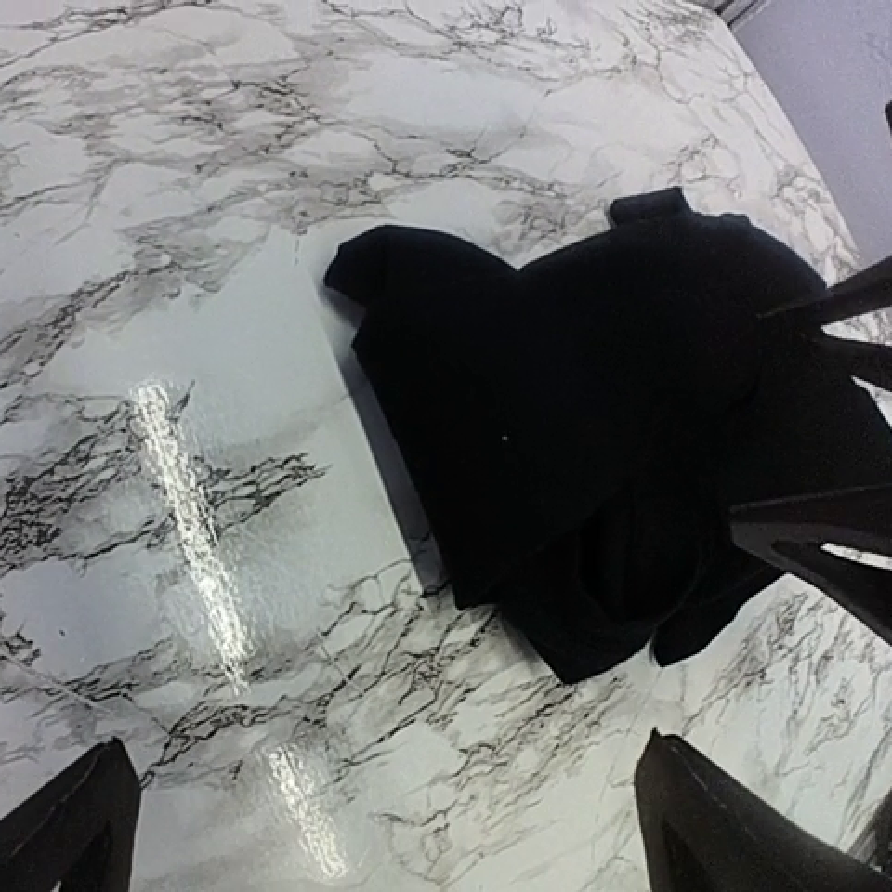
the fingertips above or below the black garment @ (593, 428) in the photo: below
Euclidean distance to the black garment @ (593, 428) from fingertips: 14.4 cm
